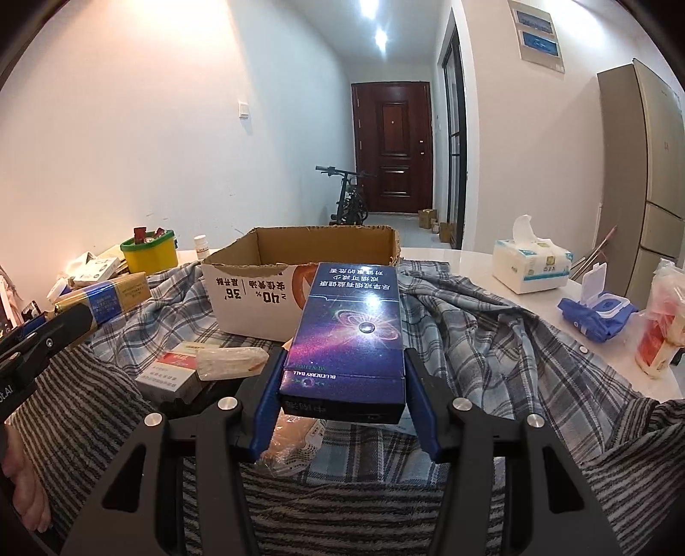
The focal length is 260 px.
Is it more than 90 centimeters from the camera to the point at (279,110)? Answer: yes
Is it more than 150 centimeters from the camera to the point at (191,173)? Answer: no
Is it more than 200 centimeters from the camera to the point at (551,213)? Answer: no
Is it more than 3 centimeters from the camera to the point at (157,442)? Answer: yes
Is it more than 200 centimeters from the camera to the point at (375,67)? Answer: yes
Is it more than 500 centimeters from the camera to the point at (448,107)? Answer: no
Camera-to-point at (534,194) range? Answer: about 115.1 centimeters
